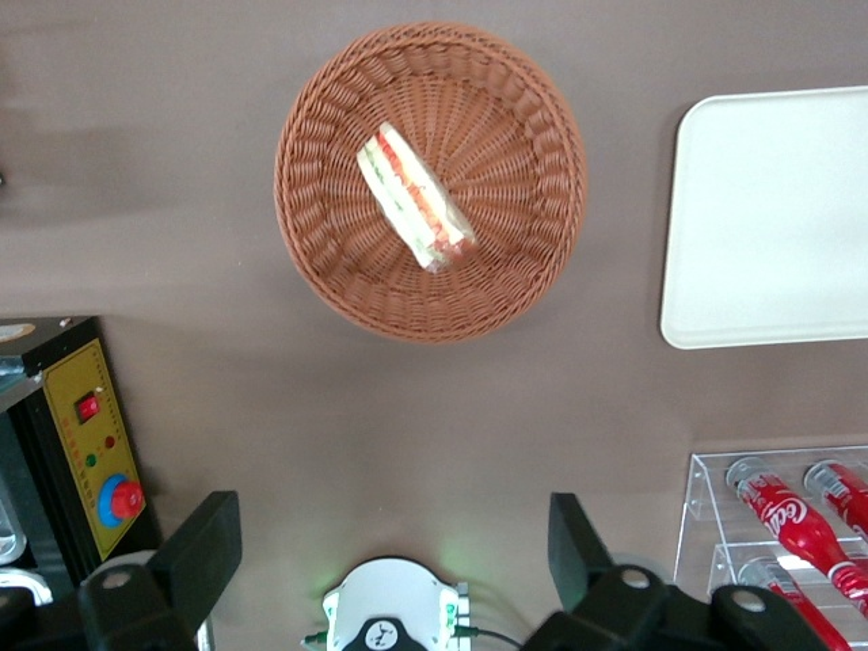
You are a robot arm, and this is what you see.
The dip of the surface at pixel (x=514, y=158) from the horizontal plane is 2 deg.
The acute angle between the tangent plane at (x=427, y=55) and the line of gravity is 24 deg.
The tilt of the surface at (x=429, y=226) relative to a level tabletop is 37 deg.
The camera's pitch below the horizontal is 70 deg.
